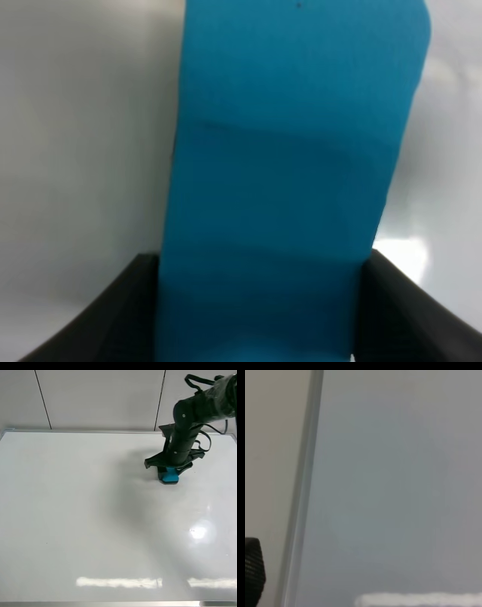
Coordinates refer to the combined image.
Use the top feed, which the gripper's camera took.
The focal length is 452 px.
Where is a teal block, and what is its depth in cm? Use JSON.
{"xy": [294, 173], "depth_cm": 10.4}
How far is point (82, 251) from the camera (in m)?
0.12
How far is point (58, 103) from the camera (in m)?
0.11
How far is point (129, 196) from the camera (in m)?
0.12
